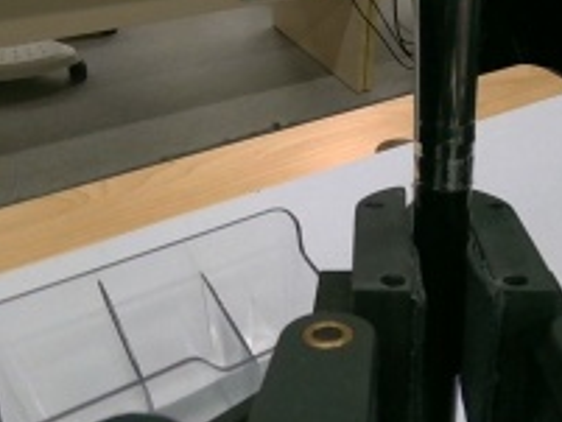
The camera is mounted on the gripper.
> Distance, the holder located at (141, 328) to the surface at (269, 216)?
approx. 72 mm
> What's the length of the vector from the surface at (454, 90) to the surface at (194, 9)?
approx. 1489 mm
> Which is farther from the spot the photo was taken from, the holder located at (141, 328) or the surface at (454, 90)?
the holder located at (141, 328)
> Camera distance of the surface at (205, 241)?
approx. 272 mm
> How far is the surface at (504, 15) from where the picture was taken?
approx. 1454 mm
